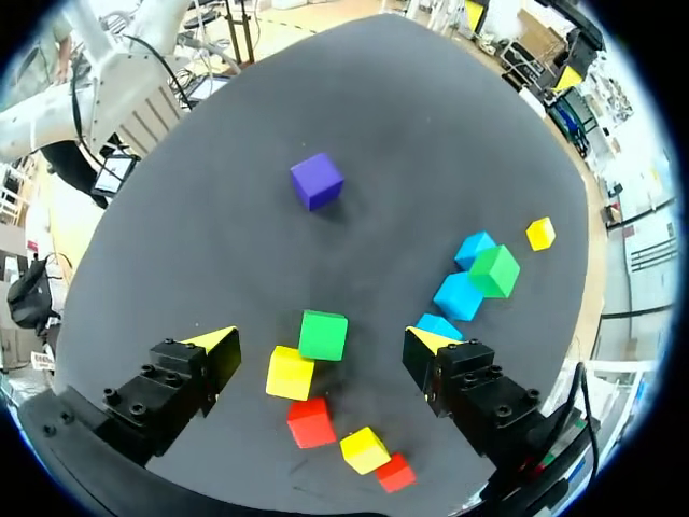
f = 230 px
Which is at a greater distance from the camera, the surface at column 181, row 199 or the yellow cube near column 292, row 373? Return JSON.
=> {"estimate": "surface at column 181, row 199"}
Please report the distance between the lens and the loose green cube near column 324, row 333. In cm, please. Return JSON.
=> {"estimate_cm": 14.0}
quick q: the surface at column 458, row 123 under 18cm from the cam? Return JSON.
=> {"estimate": false}
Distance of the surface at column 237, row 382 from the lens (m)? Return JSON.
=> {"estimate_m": 0.155}
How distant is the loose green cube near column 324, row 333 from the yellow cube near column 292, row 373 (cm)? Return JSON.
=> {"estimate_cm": 3.6}
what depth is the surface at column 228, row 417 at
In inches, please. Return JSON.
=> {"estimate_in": 5.8}
